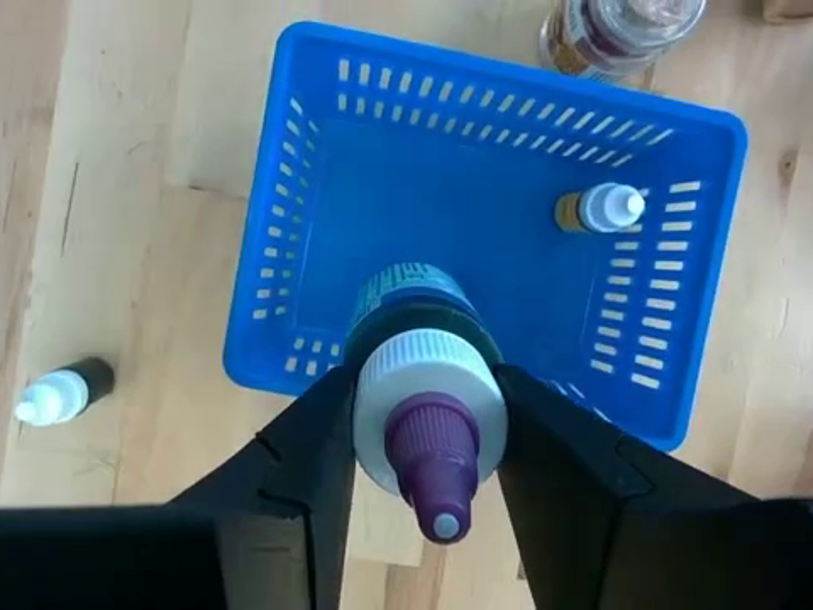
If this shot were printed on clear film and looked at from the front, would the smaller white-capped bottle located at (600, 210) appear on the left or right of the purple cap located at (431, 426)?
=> right
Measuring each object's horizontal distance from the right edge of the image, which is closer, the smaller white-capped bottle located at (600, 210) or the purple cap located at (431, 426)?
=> the smaller white-capped bottle
